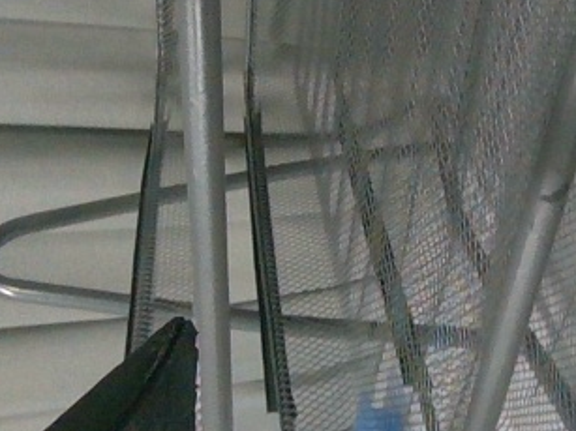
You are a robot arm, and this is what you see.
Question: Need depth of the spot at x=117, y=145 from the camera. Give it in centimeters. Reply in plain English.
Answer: Seen from the camera, the spot at x=117, y=145 lies at a depth of 50.8 cm.

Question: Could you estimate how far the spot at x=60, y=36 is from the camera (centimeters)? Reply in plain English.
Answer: The distance between the lens and the spot at x=60, y=36 is 45.6 cm.

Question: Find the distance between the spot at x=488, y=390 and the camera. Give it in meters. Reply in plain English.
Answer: The spot at x=488, y=390 lies at roughly 0.145 m from the camera.

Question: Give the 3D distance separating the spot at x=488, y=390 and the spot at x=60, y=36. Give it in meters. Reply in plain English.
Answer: distance from the spot at x=488, y=390 to the spot at x=60, y=36 is roughly 0.381 m

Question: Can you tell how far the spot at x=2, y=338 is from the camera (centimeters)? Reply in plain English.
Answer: The depth of the spot at x=2, y=338 is 60.8 cm.

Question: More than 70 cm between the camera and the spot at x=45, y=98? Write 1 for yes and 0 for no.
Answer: 0

